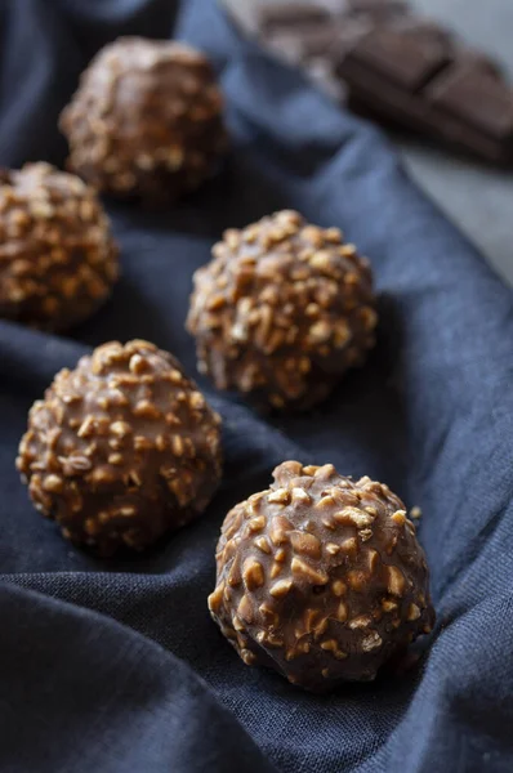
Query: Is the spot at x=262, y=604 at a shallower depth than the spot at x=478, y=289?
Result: Yes
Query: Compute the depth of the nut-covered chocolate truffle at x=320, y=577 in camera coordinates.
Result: 22.1 centimetres
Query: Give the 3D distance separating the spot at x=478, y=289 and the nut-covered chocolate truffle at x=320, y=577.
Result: 8.3 centimetres
